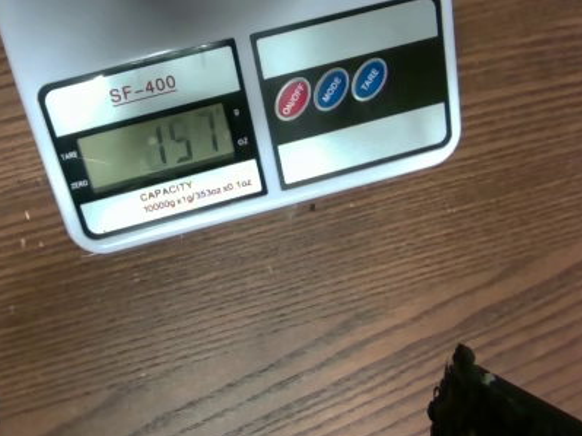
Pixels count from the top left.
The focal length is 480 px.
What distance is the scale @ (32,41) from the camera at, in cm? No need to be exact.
approximately 14 centimeters
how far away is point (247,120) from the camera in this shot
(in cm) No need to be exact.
approximately 17 centimeters
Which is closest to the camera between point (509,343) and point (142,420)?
point (142,420)
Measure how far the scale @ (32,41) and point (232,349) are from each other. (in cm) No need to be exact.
approximately 14 centimeters
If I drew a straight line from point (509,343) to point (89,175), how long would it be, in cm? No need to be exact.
approximately 20 centimeters
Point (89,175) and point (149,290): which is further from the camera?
point (149,290)
